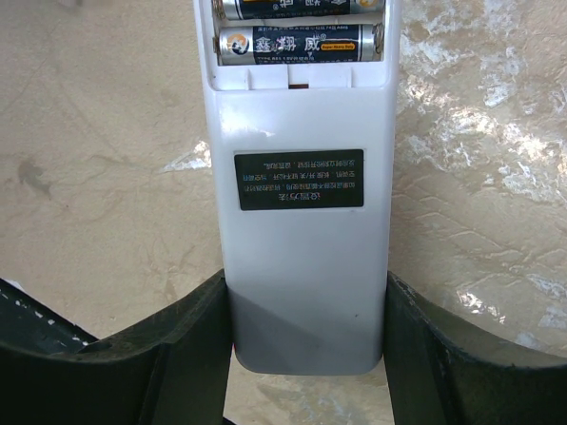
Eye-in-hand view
### Distance of the black label seen at (320, 178) from the lens, in millimeters?
108

